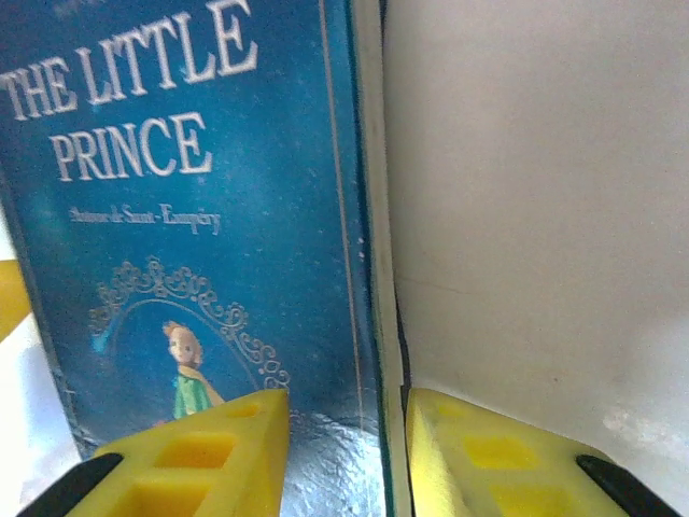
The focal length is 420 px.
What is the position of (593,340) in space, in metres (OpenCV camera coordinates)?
(0.050, 0.017, 0.083)

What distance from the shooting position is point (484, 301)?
9.0 centimetres

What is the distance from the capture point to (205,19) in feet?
0.281

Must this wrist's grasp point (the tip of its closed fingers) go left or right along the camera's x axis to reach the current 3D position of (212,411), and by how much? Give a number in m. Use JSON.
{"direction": "left", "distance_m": 0.025}

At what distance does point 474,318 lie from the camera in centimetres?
9.2

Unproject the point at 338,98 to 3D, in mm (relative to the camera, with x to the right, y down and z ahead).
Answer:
(0, -29, 78)

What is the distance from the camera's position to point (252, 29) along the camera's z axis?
0.082 m

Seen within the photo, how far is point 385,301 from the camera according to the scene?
0.092m

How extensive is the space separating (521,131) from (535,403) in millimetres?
58

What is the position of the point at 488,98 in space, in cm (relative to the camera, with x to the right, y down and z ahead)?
(2.8, -3.0, 7.8)

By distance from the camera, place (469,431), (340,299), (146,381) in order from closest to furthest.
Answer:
(469,431) → (340,299) → (146,381)

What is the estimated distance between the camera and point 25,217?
0.142 metres

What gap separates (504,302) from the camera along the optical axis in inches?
3.48

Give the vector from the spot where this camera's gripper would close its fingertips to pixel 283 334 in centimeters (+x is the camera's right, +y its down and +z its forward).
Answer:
(-1.5, -1.5, 0.8)

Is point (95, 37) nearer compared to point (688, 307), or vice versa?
point (688, 307)

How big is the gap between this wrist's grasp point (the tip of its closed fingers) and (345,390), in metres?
0.005

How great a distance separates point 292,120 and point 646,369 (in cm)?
8.4

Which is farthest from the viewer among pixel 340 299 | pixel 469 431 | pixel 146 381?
pixel 146 381

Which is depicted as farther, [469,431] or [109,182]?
[109,182]

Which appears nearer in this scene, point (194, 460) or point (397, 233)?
point (194, 460)

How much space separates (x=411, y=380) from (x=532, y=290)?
37mm

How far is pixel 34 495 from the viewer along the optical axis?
238 mm

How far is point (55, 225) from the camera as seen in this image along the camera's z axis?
13.5 centimetres

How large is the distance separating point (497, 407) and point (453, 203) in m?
0.048

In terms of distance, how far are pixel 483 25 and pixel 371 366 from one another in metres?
0.071

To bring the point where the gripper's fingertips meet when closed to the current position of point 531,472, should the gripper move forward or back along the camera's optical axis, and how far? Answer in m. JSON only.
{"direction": "back", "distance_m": 0.034}

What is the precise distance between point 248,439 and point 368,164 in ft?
0.177
